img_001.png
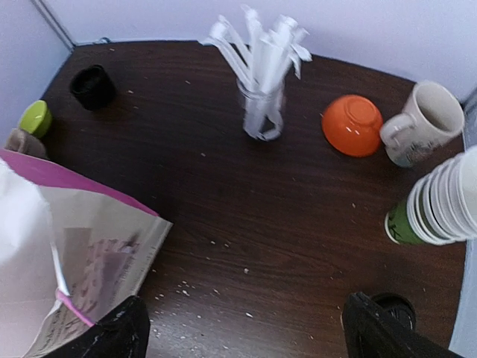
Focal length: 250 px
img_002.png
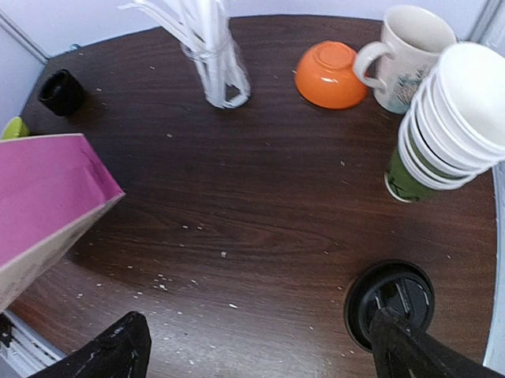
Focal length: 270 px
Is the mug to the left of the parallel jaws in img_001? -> no
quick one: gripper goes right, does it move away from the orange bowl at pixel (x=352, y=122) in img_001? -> no
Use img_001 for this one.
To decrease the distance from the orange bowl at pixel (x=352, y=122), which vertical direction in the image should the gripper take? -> up
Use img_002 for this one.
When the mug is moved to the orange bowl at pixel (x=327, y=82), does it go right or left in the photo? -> left
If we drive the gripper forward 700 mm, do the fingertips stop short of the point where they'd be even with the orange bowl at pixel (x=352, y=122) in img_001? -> no
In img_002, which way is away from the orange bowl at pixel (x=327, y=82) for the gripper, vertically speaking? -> down
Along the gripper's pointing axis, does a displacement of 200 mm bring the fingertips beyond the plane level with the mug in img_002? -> no
